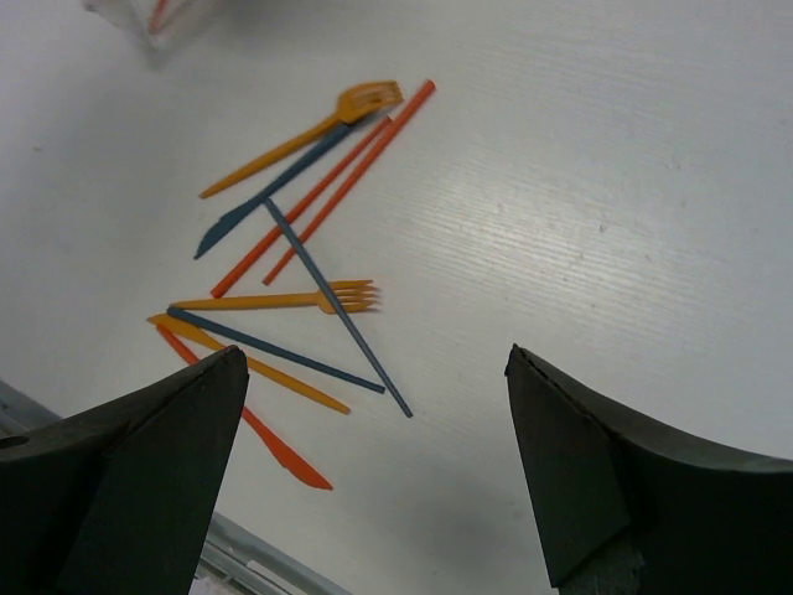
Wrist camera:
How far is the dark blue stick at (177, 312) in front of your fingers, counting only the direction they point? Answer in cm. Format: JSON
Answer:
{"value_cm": 15.4}
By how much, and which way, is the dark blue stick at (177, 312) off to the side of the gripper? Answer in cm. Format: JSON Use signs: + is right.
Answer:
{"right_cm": -16.8}
